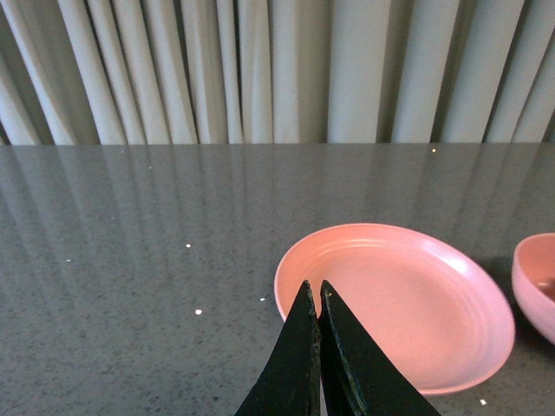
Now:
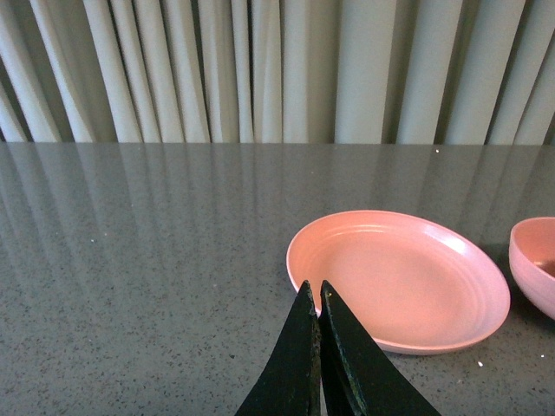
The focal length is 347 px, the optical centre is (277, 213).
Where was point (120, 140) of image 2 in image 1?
[103, 142]
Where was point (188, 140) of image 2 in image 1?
[174, 142]
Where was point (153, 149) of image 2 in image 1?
[137, 152]
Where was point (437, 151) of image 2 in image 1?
[434, 150]
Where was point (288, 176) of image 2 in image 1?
[278, 181]
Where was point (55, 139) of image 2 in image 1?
[33, 143]
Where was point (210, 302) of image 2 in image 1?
[193, 332]
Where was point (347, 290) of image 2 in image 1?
hidden
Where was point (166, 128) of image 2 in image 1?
[150, 129]
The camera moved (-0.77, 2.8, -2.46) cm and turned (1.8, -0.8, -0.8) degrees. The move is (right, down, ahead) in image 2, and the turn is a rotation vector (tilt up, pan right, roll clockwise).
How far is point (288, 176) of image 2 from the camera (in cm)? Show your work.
In image 1: (278, 181)
Lens distortion: small
With the camera's turn undone = (278, 181) rotated by (-1.8, 0.8, 0.8) degrees = (283, 192)
Disparity in y = 192 − 176 = 16 px
Pixels from centre = 192 − 213 = -21 px
Depth = (focal length × move down − pixels from centre × move ahead) ÷ disparity = (347 × 2.8 − (-21) × (-2.46)) ÷ 16 = (971.6 − 51.66) ÷ 16 = 919.94 ÷ 16 = 57.5 cm
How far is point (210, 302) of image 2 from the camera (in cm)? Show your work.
In image 1: (193, 332)
Lens distortion: small
With the camera's turn undone = (193, 332) rotated by (-1.8, 0.8, 0.8) degrees = (195, 343)
Disparity in y = 343 − 302 = 41 px
Pixels from centre = 343 − 213 = 130 px
Depth = (focal length × move down − pixels from centre × move ahead) ÷ disparity = (347 × 2.8 − 130 × (-2.46)) ÷ 41 = (971.6 − (-319.8)) ÷ 41 = 1291.4 ÷ 41 = 31.5 cm
